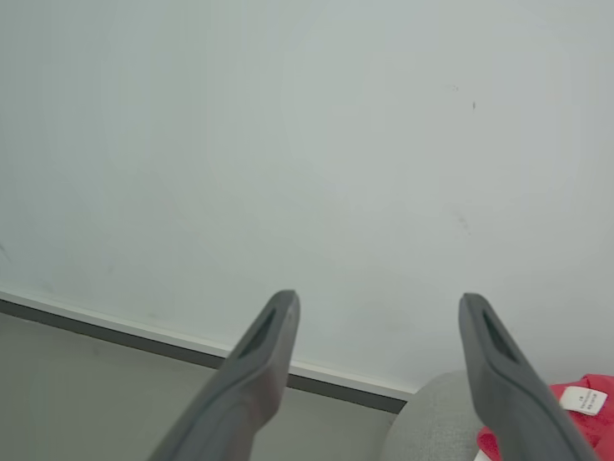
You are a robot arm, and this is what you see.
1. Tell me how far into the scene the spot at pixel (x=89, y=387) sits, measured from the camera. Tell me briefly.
Approximately 84.1 cm.
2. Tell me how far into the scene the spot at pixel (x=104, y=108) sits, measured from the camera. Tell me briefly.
Approximately 73.7 cm.
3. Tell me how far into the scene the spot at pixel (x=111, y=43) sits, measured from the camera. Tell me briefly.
Approximately 68.8 cm.
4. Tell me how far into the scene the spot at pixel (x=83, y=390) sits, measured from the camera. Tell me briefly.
Approximately 83.4 cm.
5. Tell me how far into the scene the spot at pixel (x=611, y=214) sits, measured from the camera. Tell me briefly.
Approximately 51.0 cm.
